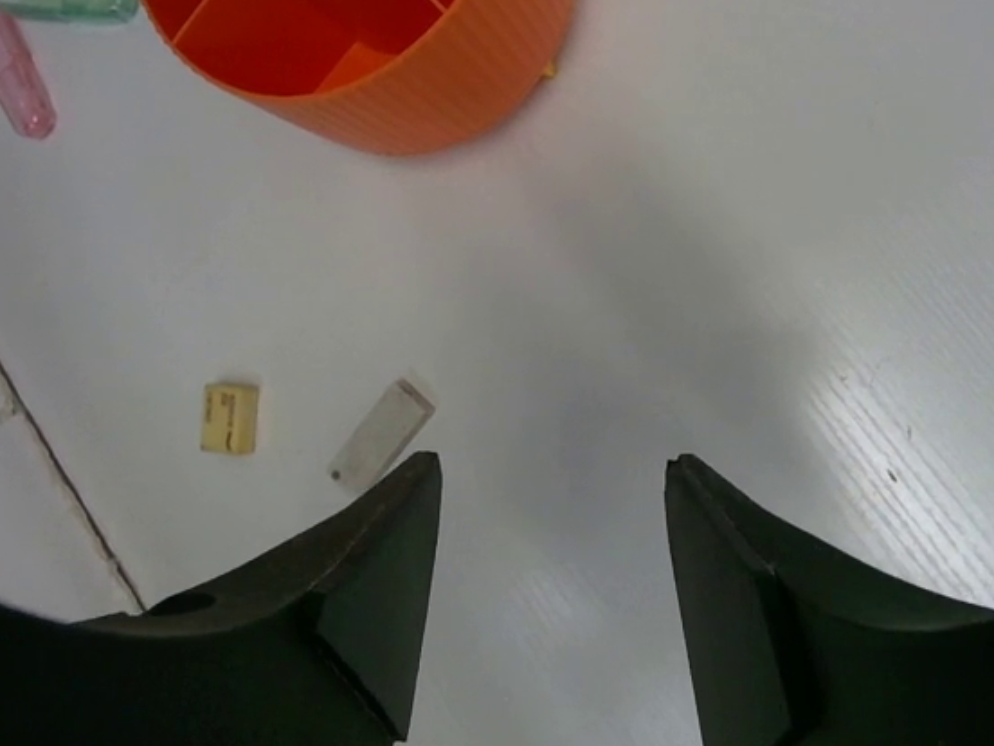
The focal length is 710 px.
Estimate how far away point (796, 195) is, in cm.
27.3
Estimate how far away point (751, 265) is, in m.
0.277
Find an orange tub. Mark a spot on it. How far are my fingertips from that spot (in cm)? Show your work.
Where the fingertips would meet: at (550, 470), depth ≈ 14.9 cm
Orange tub: at (389, 38), depth ≈ 27.2 cm
Forward = object depth − fingertip depth = 27.2 − 14.9 = 12.3 cm
Right of the fingertips ≈ -6.5 cm
Down from the fingertips ≈ -14.8 cm
Straight-line distance = √(forward² + right² + down²) = √(12.3² + (-6.5)² + (-14.8)²) = 20.3 cm
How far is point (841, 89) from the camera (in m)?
0.268
